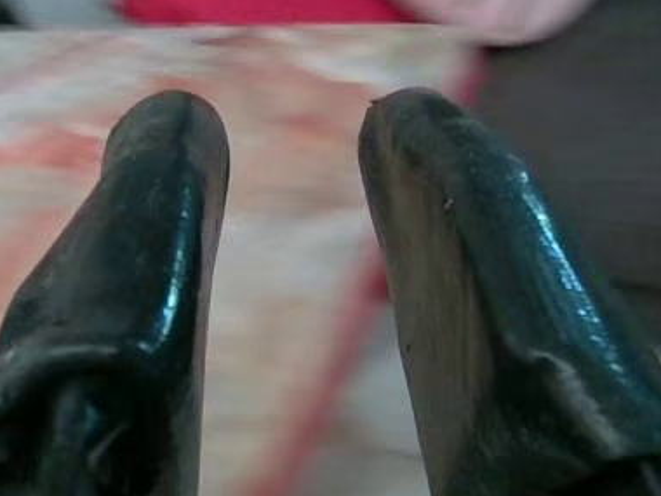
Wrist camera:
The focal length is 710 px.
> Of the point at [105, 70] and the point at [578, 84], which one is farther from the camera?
That's the point at [578, 84].
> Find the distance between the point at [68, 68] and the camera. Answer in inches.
About 17.6 inches.
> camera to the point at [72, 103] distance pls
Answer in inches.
Somewhere near 15.8 inches.
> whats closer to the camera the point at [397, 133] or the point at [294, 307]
I'd say the point at [397, 133].
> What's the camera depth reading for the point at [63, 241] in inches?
About 2.5 inches.
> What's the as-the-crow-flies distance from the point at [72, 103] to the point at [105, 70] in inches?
1.7 inches or so.
